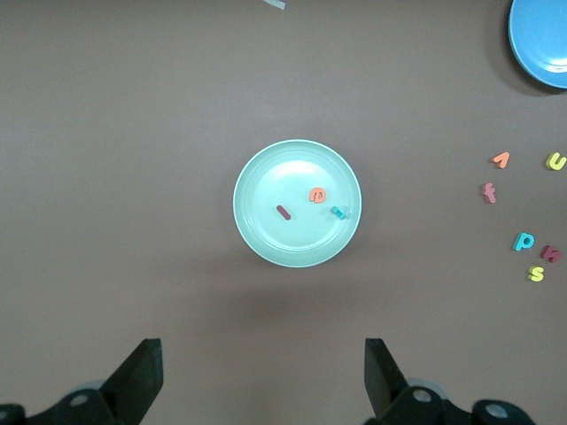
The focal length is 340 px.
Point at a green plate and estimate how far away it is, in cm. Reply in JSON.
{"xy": [280, 176], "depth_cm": 54.0}
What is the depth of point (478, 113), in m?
0.538
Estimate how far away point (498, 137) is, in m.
0.542
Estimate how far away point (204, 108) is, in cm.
53.3
